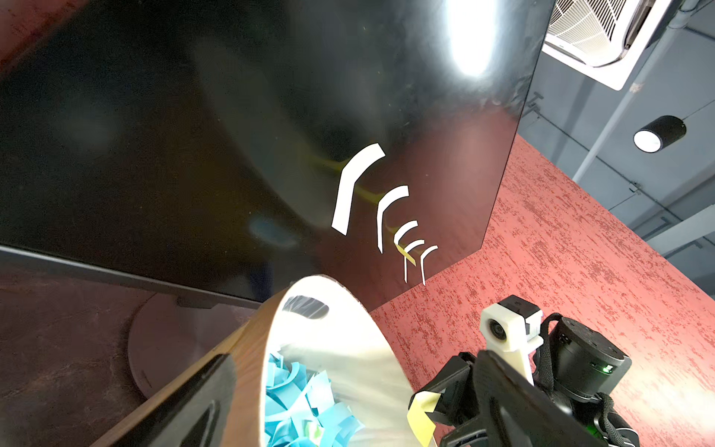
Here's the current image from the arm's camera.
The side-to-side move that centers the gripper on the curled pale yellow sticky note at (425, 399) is 2.7 in to the right.
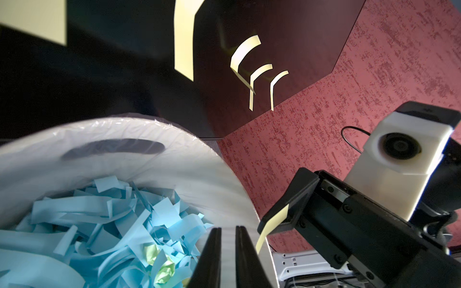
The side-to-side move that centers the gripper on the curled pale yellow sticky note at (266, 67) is 2.1 in to the right.
